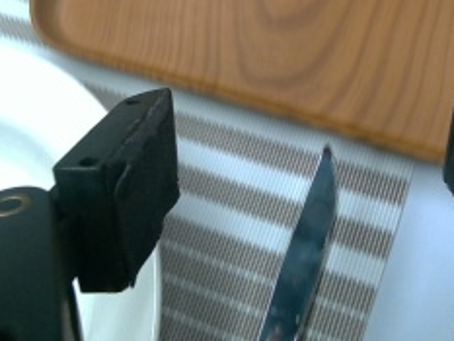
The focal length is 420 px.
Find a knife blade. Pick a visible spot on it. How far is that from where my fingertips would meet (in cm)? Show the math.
Where the fingertips would meet: at (321, 158), depth ~ 11.2 cm
Knife blade: at (304, 260), depth ~ 16.7 cm
Ahead = object depth - fingertip depth = 16.7 - 11.2 = 5.5 cm
Right of the fingertips ~ -0.1 cm
Down from the fingertips ~ 4.4 cm
Straight-line distance = sqrt(ahead**2 + right**2 + down**2) = sqrt(5.5**2 + (-0.1)**2 + 4.4**2) = 7.0 cm
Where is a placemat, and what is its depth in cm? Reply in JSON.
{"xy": [240, 223], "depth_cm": 17.9}
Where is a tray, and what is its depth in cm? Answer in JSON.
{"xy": [357, 8], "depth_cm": 19.6}
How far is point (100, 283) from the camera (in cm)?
7.6
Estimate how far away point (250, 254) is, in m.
0.174
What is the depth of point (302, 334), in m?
0.164
